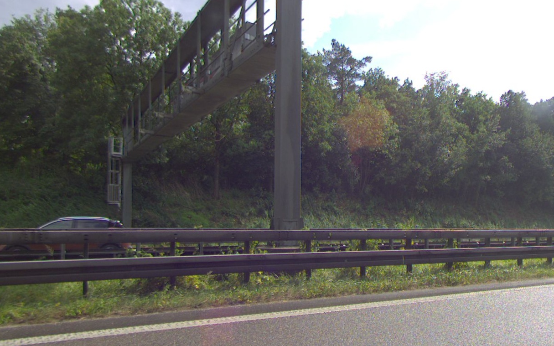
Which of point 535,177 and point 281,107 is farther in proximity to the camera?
point 535,177

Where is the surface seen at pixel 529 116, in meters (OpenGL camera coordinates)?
(33.50, 7.20, -57.96)

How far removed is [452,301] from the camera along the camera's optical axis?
7.15m

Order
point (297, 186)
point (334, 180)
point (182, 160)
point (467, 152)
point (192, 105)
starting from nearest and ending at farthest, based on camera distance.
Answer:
point (297, 186), point (192, 105), point (182, 160), point (334, 180), point (467, 152)

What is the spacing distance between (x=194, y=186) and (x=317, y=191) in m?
11.6

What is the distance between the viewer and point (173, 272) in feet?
25.4

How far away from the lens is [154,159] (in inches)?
1453

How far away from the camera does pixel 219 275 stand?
9480mm

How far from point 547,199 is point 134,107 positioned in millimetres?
50717

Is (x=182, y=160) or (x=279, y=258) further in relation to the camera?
(x=182, y=160)

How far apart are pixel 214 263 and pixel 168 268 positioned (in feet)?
2.49

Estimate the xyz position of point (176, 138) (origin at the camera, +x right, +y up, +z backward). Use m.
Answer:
(-8.70, 2.80, -40.58)

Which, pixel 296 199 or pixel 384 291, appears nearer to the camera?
pixel 384 291

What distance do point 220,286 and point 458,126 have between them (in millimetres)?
54060

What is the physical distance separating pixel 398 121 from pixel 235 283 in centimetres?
4759

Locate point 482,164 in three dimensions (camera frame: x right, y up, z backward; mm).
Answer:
(24708, 1044, -52567)

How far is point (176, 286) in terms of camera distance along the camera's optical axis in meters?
7.57

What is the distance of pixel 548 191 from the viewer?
5462cm

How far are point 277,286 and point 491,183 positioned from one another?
5623 centimetres

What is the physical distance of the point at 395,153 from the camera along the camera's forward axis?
149 feet

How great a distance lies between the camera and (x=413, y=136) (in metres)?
47.7

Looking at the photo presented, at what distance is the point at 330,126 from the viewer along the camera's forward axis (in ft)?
147

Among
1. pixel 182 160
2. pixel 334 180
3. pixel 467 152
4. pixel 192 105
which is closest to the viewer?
pixel 192 105
